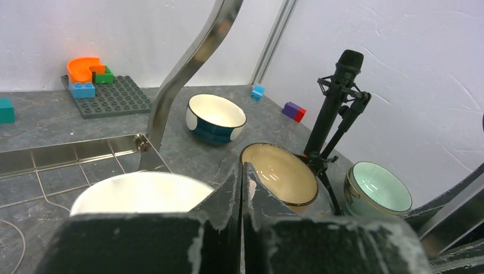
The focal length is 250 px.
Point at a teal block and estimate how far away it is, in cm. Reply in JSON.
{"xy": [7, 114], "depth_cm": 33.5}
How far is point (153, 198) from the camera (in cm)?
22.4
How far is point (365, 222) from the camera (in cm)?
3.3
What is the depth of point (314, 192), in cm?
36.7
